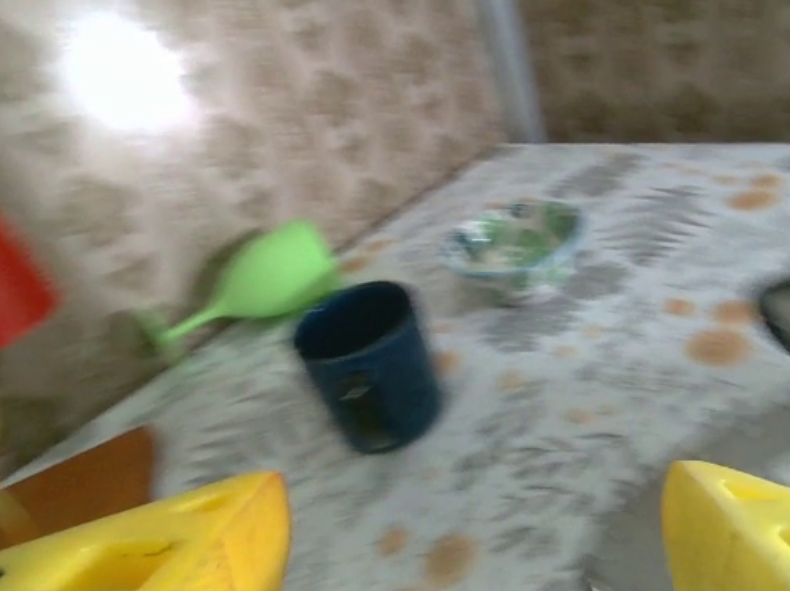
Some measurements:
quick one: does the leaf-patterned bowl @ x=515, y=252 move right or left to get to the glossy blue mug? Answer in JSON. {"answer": "left"}
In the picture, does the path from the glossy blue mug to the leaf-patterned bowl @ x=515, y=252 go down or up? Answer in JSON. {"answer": "up"}
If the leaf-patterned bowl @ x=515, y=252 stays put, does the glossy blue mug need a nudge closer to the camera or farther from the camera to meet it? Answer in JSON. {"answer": "farther"}
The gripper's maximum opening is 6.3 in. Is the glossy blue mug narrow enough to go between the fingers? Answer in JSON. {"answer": true}
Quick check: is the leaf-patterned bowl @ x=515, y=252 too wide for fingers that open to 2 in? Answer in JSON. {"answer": true}
